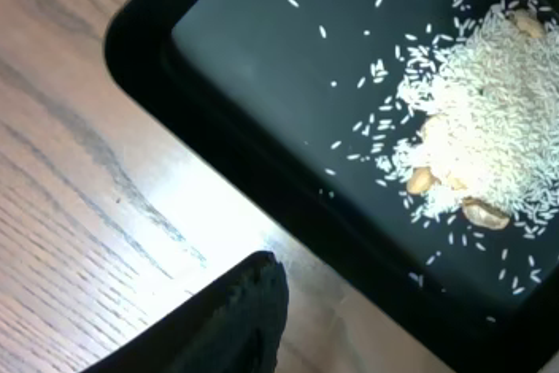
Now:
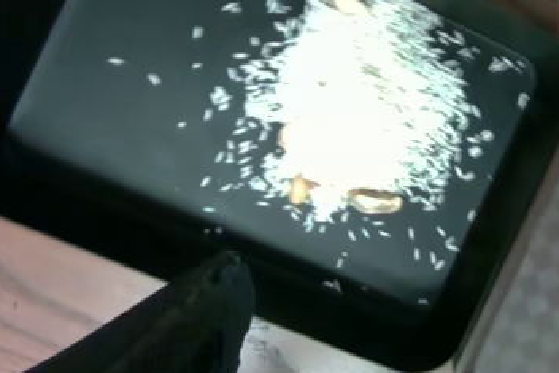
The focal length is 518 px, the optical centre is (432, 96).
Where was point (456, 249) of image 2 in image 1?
[538, 281]
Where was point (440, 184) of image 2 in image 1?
[547, 218]
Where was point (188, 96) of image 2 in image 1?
[349, 59]
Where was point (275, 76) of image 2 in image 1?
[436, 68]
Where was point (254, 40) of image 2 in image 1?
[430, 28]
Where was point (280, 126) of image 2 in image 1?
[424, 116]
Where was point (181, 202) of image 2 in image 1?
[306, 156]
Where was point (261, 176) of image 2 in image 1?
[389, 157]
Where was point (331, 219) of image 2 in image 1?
[437, 218]
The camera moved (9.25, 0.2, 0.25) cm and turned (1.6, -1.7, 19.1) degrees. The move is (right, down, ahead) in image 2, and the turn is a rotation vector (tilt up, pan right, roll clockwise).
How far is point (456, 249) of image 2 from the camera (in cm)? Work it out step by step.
Match in image 1: (538, 281)
Lens distortion: small
Corrected for the turn = (538, 281) rotated by (-1.6, 1.7, -19.1) degrees = (613, 250)
Parallax in x = 613 - 456 = 157 px
Pixels from centre = 613 - 432 = 181 px
Depth = (focal length · move right - pixels from centre · move ahead) / parallax = (518 · 9.25 - 181 · 0.25) / 157 = (4791.5 - 45.25) / 157 = 4746.25 / 157 = 30.2 cm
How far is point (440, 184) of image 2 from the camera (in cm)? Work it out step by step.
Match in image 1: (547, 218)
Lens distortion: small
Corrected for the turn = (547, 218) rotated by (-1.6, 1.7, -19.1) degrees = (600, 186)
Parallax in x = 600 - 440 = 160 px
Pixels from centre = 600 - 432 = 168 px
Depth = (focal length · move right - pixels from centre · move ahead) / parallax = (518 · 9.25 - 168 · 0.25) / 160 = (4791.5 - 42) / 160 = 4749.5 / 160 = 29.7 cm
